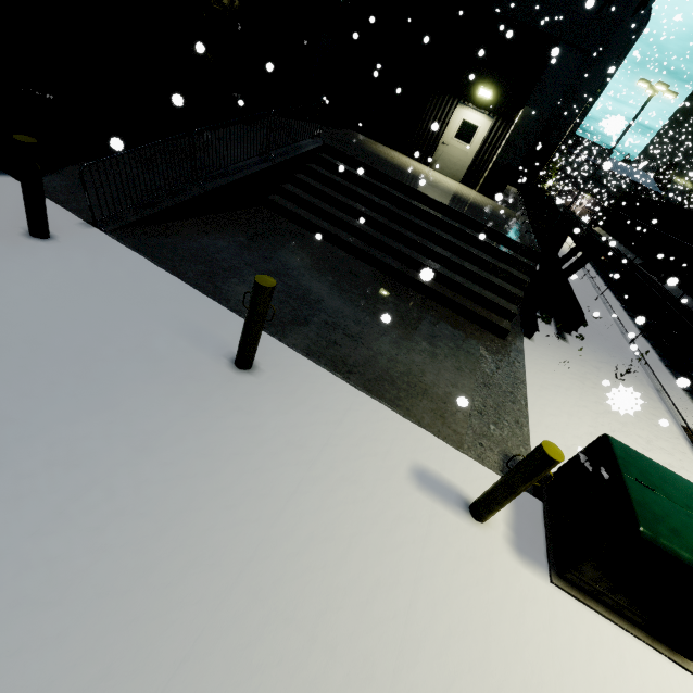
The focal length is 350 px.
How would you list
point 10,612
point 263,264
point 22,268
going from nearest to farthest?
point 10,612 < point 22,268 < point 263,264

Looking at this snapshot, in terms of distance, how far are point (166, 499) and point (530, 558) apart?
3466mm

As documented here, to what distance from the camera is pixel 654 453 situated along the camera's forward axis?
641 cm

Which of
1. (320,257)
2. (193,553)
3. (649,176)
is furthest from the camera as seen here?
(649,176)

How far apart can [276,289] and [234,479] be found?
347cm

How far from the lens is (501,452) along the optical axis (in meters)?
4.72

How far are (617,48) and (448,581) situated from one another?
1274 inches

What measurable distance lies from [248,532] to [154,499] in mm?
758

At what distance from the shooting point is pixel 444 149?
14.3m

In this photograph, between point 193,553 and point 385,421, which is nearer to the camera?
point 193,553

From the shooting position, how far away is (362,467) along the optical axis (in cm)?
359

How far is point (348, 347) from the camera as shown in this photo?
5258mm

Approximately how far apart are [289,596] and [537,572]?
2.48 meters

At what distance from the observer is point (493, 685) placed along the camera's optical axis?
2.54m

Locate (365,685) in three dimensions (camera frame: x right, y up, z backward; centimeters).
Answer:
(12, -222, -228)

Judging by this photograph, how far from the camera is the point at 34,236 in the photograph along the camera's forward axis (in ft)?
14.5

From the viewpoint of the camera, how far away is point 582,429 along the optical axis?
20.0 ft

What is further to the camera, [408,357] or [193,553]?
[408,357]

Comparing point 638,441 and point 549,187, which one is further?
point 549,187

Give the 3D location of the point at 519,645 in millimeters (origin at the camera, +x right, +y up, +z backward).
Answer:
(1404, -2427, -2818)

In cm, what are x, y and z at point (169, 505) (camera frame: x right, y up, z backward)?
(-135, -122, -266)

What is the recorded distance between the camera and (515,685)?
2.59m

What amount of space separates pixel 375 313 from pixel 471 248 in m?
4.05
